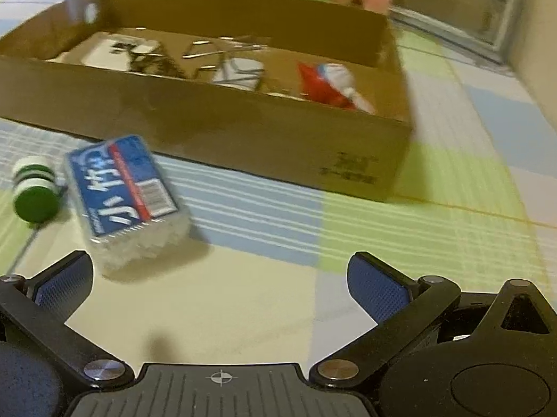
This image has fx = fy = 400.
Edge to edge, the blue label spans forty-seven millimetres.
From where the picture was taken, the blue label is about two hundred sixteen millimetres away.
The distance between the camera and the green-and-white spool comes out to two hundred twenty-four millimetres.
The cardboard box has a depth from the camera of two hundred sixty-two millimetres.
